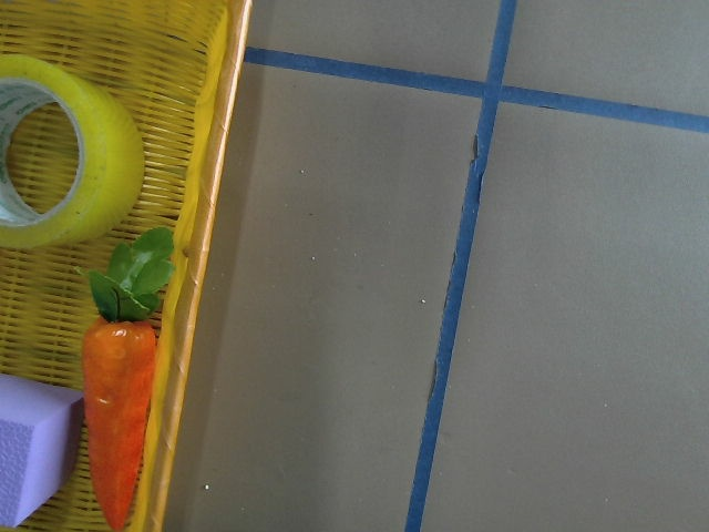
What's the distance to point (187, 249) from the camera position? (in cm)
~27.9 centimetres
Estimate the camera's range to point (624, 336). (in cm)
~33.3 centimetres
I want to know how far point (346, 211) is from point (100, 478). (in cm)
~22.9 centimetres
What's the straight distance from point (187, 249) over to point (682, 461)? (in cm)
~34.0 centimetres
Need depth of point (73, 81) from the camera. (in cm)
~28.3 centimetres
